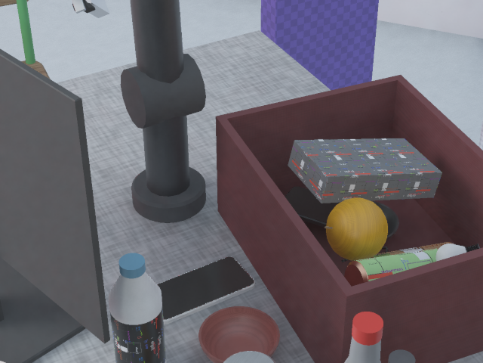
Which is more close to camera, the bottle at column 136, row 314 or the spot at column 227, row 281?
The bottle at column 136, row 314 is closest.
What is the distance between the phone at column 203, row 288 and the spot at column 428, row 265, measured point to point? Give it in m. Roughly is fine.
Close to 0.3 meters.
Of the two, the spot at column 428, row 265 and the spot at column 205, row 237, which one is farther back?
The spot at column 205, row 237.
What distance is the phone at column 203, row 288 from the camera at? Give it in m. Roughly is fine.
The phone at column 203, row 288 sits about 1.3 meters away.
Camera distance of the bowl at column 238, row 333? Give it in m. Roughly is fine.
It's about 1.3 meters away.
